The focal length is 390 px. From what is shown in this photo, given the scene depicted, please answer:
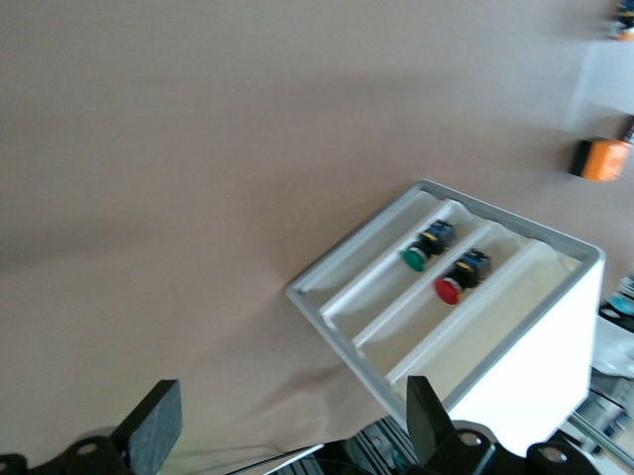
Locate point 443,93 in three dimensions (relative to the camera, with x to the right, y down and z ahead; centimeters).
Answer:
(18.3, -22.1, 56.8)

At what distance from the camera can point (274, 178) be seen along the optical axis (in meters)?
0.493

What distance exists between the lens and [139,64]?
0.366 metres

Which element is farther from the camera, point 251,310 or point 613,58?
point 613,58

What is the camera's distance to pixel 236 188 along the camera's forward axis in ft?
1.549

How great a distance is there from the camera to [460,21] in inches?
20.73

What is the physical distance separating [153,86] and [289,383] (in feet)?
1.716

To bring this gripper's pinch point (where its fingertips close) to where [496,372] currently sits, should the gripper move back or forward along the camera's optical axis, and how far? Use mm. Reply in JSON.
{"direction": "forward", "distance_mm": 215}

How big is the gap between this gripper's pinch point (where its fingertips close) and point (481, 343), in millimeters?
307

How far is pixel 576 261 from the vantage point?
42.9 centimetres

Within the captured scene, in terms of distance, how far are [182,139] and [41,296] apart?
23.0cm

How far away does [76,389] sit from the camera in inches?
18.92

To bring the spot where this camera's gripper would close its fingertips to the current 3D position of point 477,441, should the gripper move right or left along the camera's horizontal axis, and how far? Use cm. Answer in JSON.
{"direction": "right", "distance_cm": 5.3}

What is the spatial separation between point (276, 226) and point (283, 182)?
6.2cm

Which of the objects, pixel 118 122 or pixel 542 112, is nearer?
pixel 118 122

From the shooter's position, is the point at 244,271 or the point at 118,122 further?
the point at 244,271

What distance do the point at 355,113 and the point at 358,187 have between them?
0.108 m

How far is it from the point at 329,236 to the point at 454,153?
0.841ft

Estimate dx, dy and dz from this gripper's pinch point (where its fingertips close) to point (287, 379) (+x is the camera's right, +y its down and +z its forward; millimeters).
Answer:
(-47, 181, 513)

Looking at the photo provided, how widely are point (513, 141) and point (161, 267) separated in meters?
0.635

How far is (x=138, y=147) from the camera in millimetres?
397

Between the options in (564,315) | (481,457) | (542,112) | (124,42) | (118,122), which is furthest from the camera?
(542,112)

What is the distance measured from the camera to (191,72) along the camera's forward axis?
39.2cm

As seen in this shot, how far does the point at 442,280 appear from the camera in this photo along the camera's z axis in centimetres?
48.5

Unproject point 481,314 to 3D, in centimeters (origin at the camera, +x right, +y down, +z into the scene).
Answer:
(18.6, 8.3, 43.9)

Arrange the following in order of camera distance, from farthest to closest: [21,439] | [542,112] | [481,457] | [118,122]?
[542,112], [21,439], [118,122], [481,457]

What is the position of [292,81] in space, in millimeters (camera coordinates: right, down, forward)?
(-32, -188, 449)
